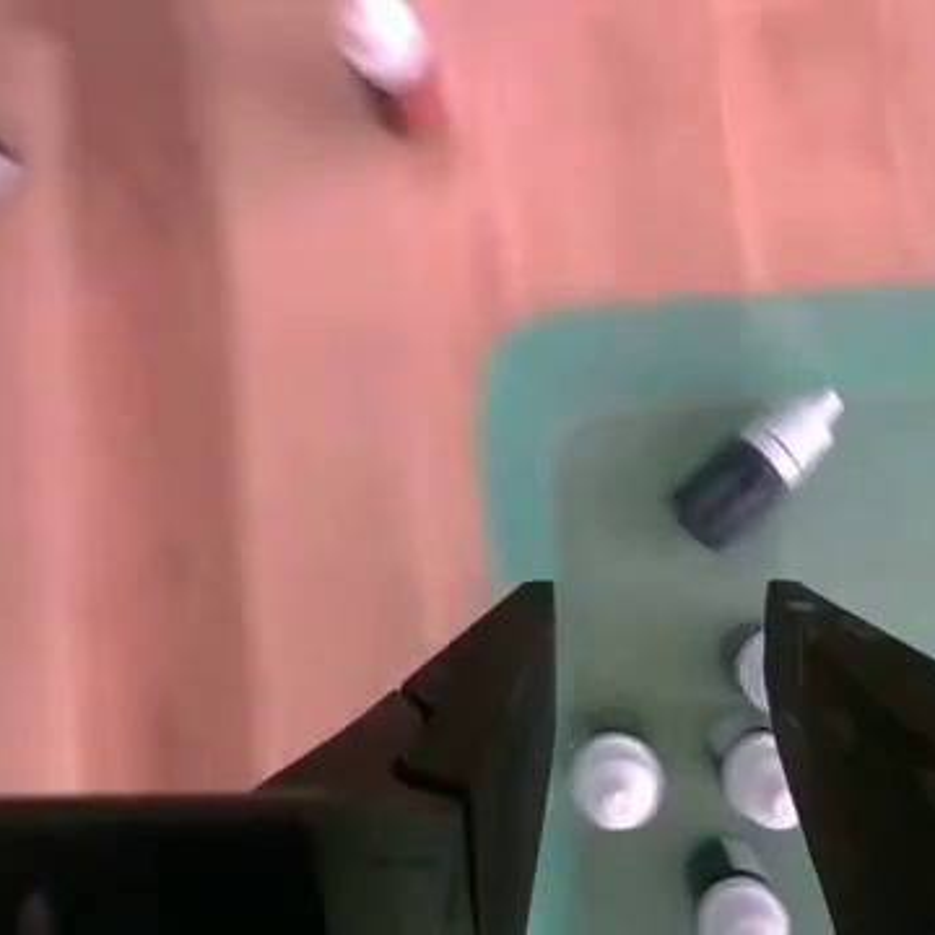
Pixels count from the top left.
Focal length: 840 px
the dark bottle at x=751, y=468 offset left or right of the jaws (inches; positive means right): 1
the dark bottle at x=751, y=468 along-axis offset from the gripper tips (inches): 4
